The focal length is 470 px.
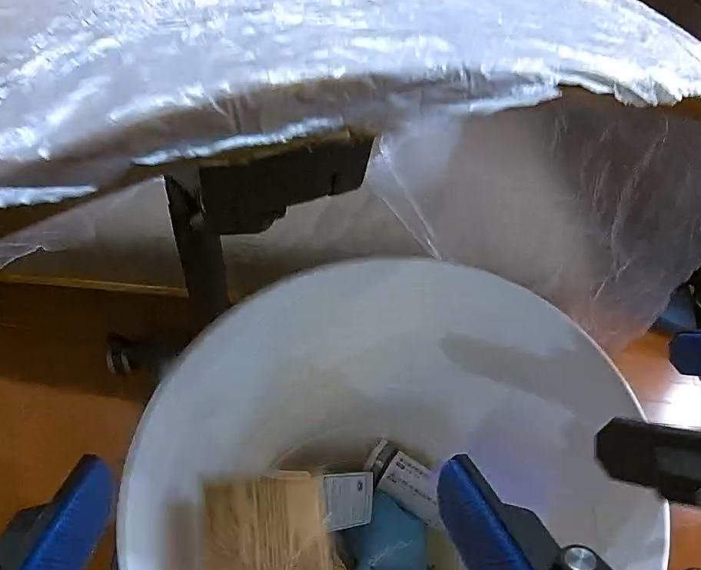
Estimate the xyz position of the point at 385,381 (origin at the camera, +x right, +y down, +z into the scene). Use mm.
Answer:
(25, 66, 324)

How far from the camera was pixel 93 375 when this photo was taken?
2.975ft

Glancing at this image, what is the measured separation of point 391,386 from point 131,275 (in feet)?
2.095

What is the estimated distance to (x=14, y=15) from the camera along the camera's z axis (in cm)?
12.2

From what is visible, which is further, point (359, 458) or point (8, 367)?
point (8, 367)

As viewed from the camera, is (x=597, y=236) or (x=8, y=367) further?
(x=8, y=367)

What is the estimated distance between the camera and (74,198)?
6.8 centimetres

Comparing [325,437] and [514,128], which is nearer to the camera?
[325,437]

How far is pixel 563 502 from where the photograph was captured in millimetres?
260

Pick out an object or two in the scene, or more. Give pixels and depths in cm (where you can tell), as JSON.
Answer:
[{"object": "blurred tan packet", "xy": [266, 535]}, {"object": "blue wrapper", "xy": [383, 535], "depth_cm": 35.5}, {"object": "white trash bin", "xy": [200, 458], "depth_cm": 22.1}]

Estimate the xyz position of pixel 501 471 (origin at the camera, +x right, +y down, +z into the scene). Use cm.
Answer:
(11.3, 13.0, 31.0)

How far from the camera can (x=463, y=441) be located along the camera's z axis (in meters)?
0.337

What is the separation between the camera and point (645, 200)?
38.7 cm

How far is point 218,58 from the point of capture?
3.45 inches

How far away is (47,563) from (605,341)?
0.577 metres

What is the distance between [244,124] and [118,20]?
67 mm

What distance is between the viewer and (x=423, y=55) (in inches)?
3.85

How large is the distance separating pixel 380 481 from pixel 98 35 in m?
0.373
